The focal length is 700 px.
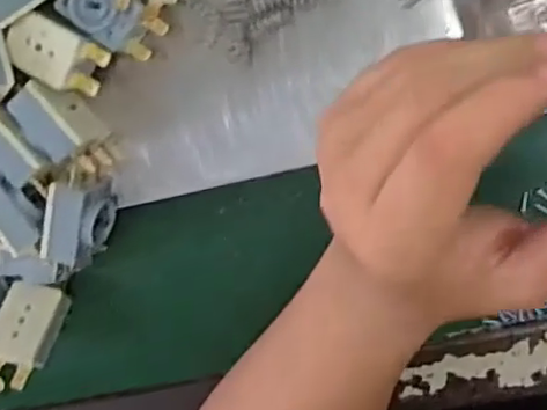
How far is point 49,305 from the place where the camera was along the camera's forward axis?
41.4 centimetres

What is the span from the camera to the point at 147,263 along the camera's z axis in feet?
1.340

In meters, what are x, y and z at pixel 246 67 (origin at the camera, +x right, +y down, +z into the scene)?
(-0.012, -0.064, 0.331)

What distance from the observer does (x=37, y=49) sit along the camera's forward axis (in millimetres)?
334

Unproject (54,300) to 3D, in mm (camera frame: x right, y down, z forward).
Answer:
(-111, 47, 412)

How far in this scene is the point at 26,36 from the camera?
336mm

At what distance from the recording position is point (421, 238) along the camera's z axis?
0.660ft

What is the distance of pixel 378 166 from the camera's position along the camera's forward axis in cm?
21.0

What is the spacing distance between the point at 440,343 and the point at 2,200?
0.221 m

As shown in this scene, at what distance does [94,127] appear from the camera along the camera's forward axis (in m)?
0.357

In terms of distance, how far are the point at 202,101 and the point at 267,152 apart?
0.041 m

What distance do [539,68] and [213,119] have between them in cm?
19.1

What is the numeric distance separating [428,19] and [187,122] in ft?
0.419

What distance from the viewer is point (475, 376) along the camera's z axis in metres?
0.359

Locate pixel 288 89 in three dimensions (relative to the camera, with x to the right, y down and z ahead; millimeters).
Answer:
(7, -54, 329)

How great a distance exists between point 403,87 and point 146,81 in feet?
0.580

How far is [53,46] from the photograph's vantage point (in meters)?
0.335

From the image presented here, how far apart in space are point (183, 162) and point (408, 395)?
164 mm
